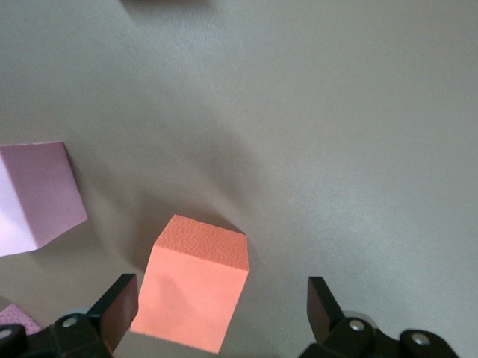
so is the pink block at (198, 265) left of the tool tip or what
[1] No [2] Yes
2
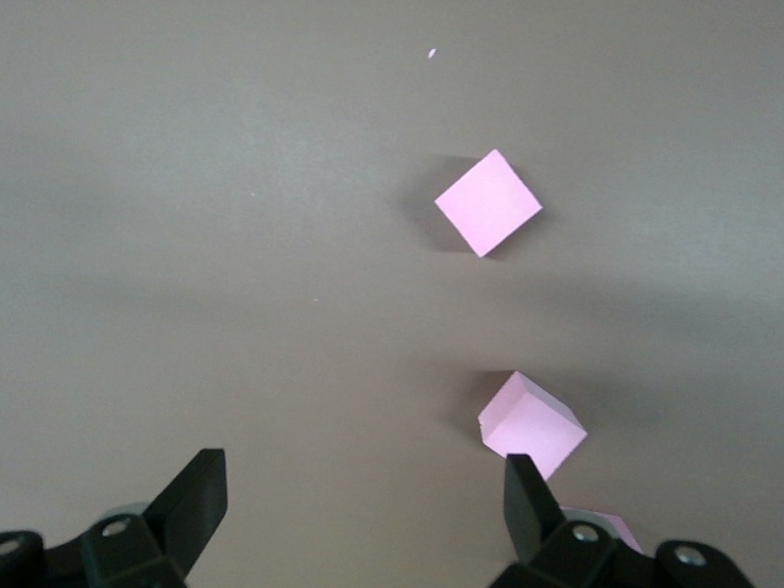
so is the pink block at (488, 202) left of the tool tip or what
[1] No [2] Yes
1
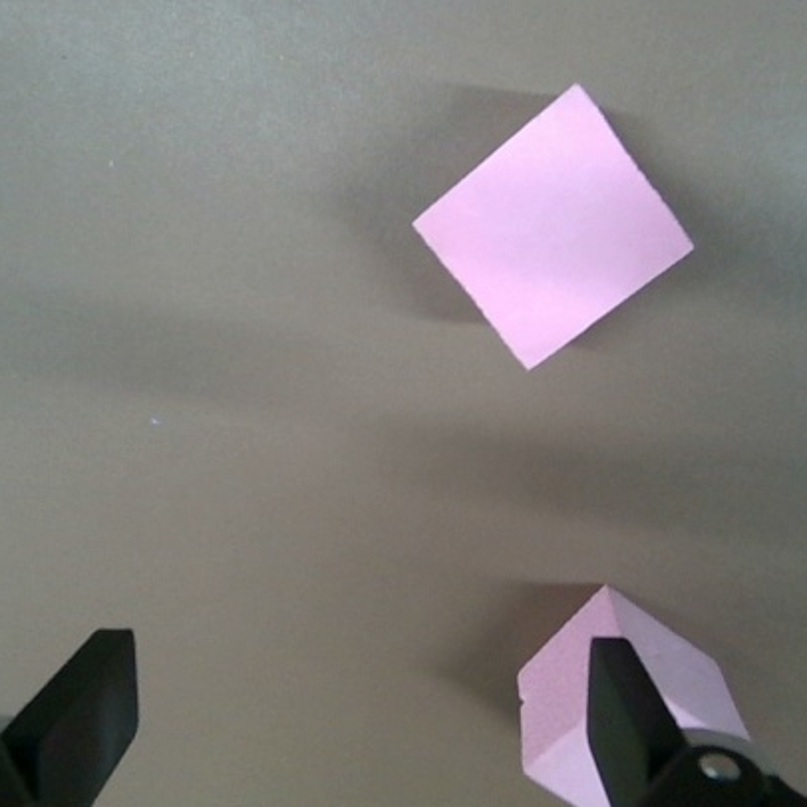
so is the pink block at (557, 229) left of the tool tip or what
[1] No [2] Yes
1
